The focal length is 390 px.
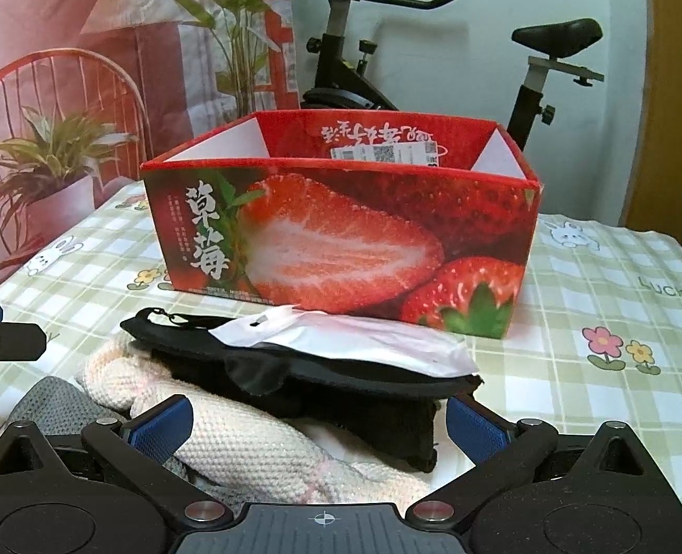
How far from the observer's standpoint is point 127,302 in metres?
0.345

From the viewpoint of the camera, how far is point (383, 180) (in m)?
0.245

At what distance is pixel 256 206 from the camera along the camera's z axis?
0.920 feet

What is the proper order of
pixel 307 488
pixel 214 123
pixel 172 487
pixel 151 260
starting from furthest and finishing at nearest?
pixel 214 123, pixel 151 260, pixel 307 488, pixel 172 487

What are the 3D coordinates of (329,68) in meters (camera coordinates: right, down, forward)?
(-0.027, -0.633, 1.061)

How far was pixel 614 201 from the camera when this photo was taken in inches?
30.29

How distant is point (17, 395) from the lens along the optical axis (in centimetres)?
23.6

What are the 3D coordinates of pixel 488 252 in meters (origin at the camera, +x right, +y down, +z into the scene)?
(0.100, -0.018, 0.251)

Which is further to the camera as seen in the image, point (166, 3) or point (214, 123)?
point (214, 123)

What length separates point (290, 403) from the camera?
214mm

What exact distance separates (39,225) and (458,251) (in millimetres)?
646

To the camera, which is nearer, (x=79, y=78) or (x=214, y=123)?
(x=79, y=78)

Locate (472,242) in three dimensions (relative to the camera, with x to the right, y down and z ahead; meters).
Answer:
(0.088, -0.024, 0.250)

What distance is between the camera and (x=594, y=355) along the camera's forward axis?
263 mm

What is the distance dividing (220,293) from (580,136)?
123.5 cm

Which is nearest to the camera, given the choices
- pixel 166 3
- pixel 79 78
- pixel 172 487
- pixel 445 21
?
pixel 172 487

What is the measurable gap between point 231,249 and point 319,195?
0.094 meters

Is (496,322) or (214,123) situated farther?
(214,123)

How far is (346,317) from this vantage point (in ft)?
0.988

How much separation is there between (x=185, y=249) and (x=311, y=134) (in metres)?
0.232

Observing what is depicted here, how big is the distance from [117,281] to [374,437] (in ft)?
1.083

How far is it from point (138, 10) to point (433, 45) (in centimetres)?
94.5

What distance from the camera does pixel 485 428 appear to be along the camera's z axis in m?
0.099
